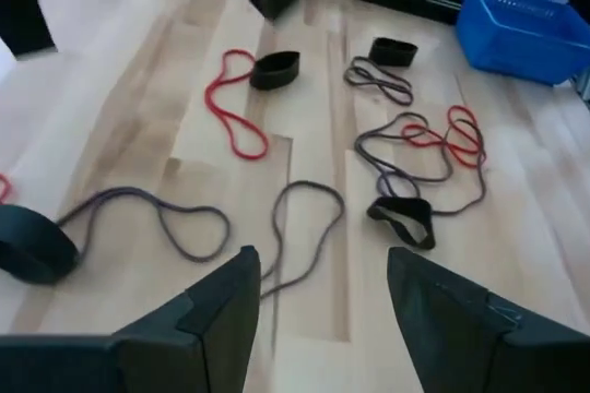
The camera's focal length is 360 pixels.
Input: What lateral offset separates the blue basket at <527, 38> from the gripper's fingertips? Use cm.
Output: right by 24.3
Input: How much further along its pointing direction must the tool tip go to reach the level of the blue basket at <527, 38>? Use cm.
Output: 32.4
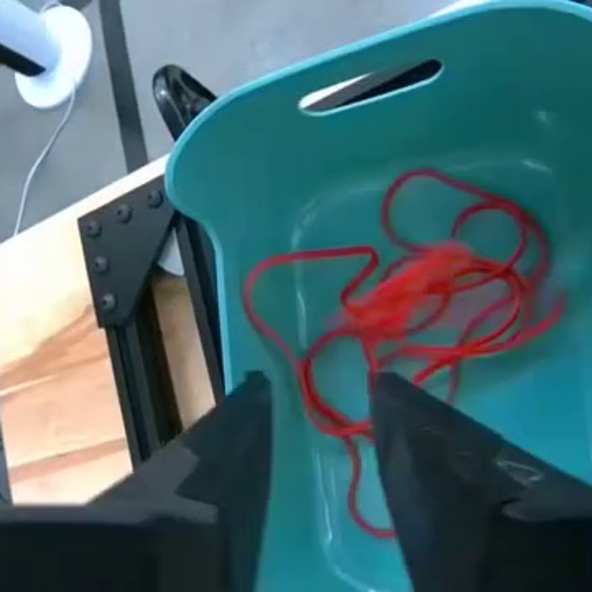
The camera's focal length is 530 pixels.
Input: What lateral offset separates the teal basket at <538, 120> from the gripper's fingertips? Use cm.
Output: right by 8.0
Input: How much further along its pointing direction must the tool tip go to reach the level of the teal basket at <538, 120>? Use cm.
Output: 9.5
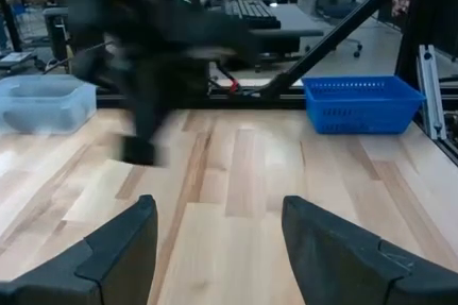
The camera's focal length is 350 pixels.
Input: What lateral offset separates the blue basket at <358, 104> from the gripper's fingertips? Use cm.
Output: right by 22.3
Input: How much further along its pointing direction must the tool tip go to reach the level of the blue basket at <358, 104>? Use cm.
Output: 37.4
